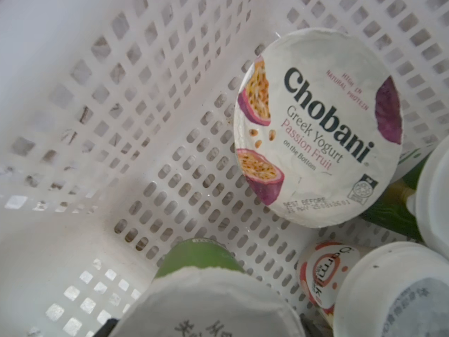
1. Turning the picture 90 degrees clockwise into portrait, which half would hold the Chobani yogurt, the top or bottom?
bottom
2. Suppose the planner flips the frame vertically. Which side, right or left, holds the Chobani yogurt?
right
